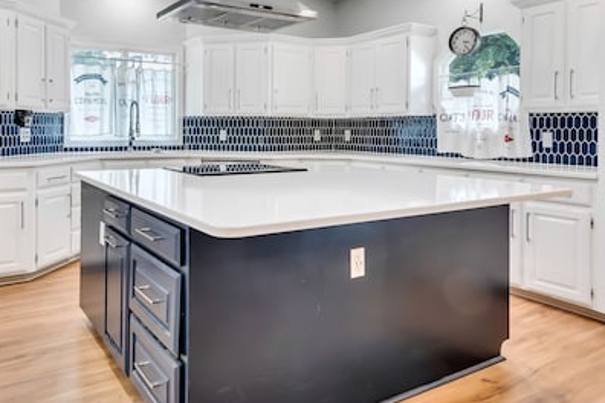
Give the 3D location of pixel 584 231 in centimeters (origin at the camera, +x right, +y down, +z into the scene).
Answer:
(172, 17, 345)

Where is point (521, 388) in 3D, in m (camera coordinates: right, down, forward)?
(0.97, 0.83, 2.53)

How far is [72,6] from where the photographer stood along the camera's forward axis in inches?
183

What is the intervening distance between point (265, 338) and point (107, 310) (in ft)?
3.48

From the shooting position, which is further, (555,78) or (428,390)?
(555,78)

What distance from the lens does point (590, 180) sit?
11.2 ft

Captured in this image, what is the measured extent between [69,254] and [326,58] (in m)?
3.32

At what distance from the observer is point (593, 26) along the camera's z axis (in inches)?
140

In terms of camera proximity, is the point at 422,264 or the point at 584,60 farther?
the point at 584,60

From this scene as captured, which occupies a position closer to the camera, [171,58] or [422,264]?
[422,264]

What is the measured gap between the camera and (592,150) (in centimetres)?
394

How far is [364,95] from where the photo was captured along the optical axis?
5437mm

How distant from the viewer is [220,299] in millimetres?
1763

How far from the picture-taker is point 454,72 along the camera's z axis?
4946mm

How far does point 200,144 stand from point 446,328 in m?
3.79

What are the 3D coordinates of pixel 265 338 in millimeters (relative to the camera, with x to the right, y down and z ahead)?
(-142, 485, 1883)

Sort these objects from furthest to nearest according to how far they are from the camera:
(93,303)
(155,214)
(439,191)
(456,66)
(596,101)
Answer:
1. (456,66)
2. (596,101)
3. (93,303)
4. (439,191)
5. (155,214)

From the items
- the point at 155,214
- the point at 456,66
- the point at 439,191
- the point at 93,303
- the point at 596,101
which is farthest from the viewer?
the point at 456,66

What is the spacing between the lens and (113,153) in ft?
15.7

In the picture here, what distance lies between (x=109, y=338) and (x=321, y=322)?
117 cm

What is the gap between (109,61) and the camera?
5019 millimetres

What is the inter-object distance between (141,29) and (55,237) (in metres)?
2.38

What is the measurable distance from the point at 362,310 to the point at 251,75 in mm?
3715
